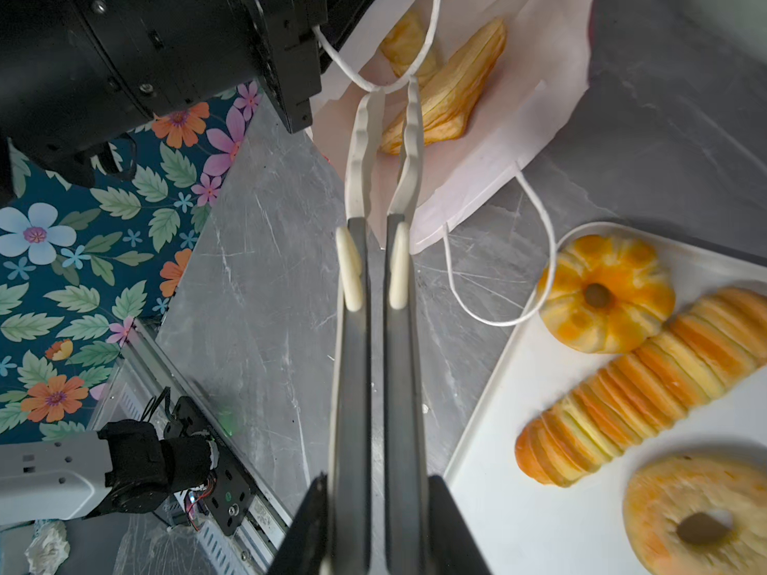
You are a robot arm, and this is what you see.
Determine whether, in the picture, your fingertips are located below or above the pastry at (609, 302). In the picture, the fingertips are below the pastry at (609, 302).
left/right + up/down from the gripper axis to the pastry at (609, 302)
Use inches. Move 6.9in right and 1.3in down.
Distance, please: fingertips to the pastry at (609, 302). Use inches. I'd put it at 9.6in.
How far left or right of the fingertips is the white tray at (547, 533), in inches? 5.6in right.
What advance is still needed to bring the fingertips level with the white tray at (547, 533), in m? That'd be 0.109m.
